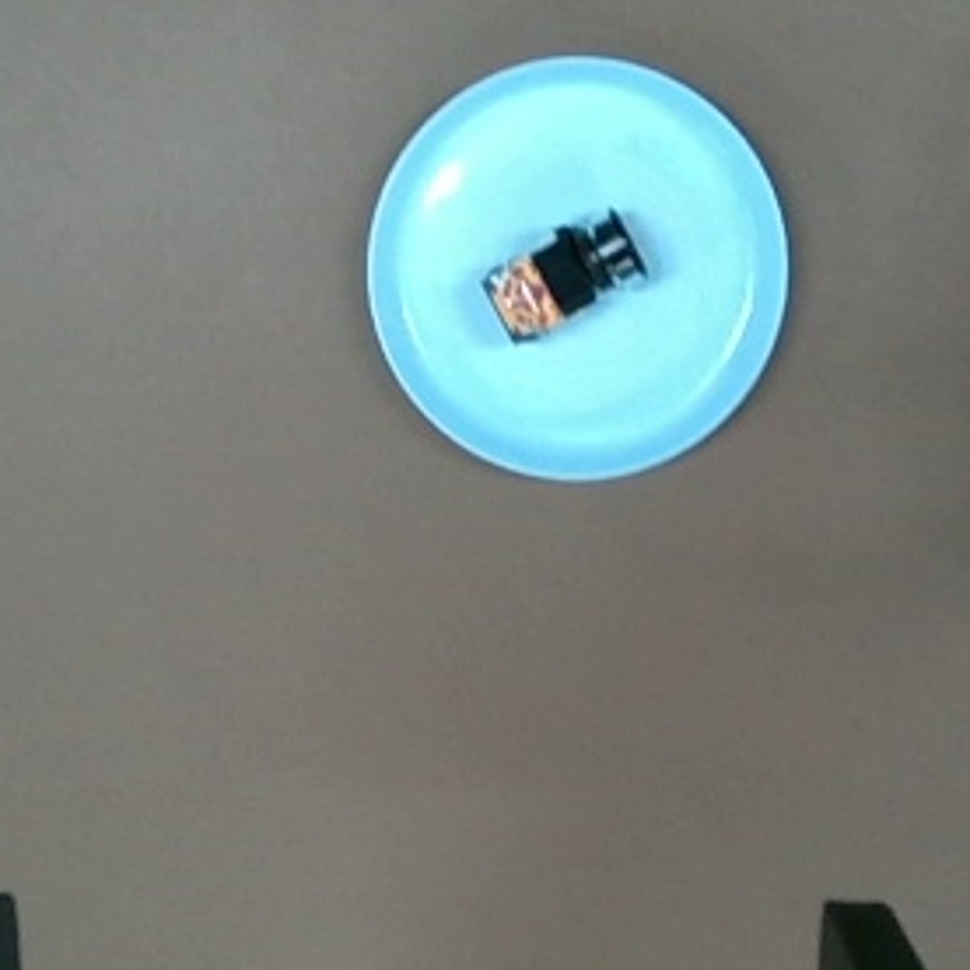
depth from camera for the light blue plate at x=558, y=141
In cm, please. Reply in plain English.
Roughly 60.1 centimetres.
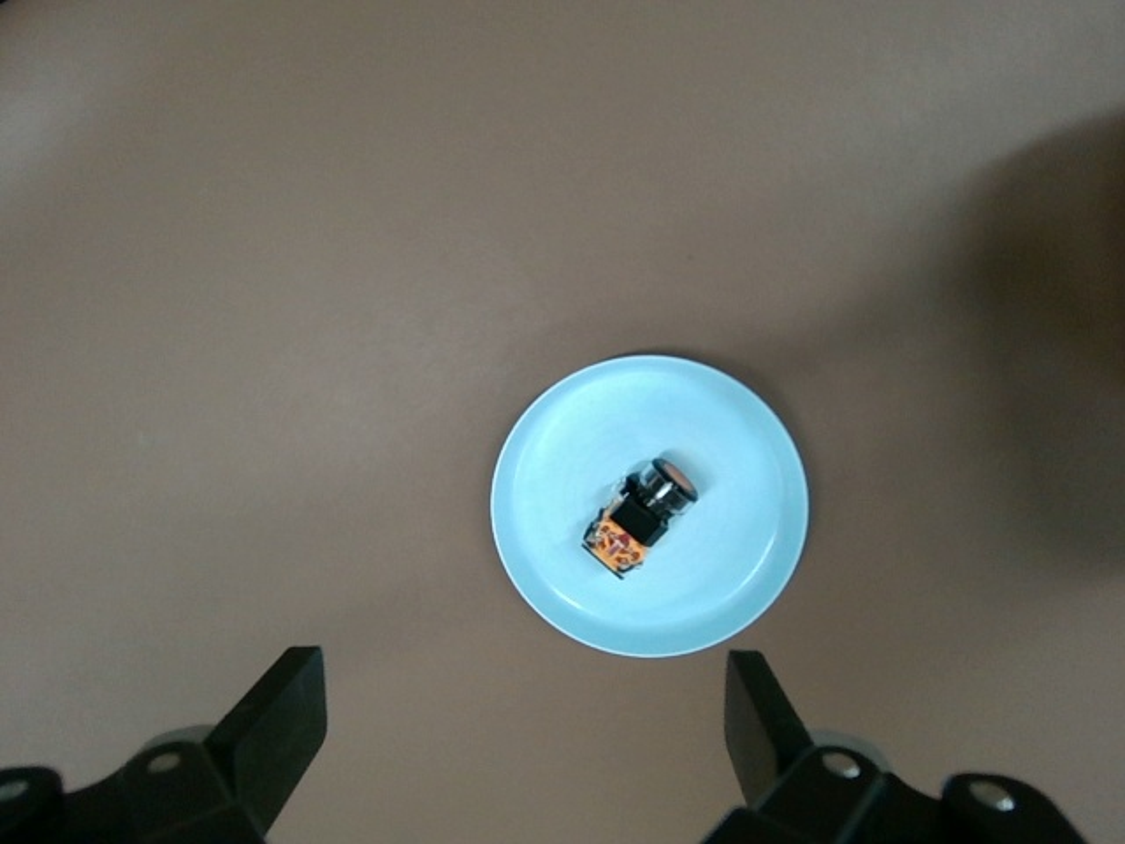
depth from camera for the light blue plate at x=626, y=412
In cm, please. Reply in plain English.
Roughly 39.7 centimetres.
